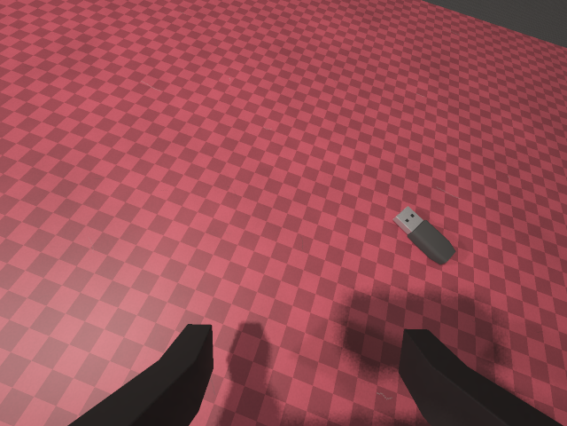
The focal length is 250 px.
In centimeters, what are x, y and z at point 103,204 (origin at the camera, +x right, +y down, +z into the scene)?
(-9.5, -0.4, 13.0)

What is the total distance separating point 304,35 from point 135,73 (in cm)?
14.7

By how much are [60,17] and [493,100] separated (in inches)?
14.24

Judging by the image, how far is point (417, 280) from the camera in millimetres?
133

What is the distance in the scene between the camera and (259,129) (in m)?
0.166

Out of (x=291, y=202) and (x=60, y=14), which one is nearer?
(x=291, y=202)

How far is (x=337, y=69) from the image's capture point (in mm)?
206

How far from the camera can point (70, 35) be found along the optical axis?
0.184m

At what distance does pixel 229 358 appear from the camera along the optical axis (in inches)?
4.19

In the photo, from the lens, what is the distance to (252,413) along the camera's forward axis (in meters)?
0.099

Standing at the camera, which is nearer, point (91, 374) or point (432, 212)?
point (91, 374)

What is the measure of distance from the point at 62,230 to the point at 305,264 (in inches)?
4.81

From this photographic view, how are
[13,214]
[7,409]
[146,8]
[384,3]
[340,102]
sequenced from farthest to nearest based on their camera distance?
[384,3] → [146,8] → [340,102] → [13,214] → [7,409]

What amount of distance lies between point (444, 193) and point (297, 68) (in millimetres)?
146

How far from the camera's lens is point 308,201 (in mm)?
146

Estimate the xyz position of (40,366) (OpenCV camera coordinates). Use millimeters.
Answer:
(-96, 61, 97)

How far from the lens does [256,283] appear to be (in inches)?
4.79
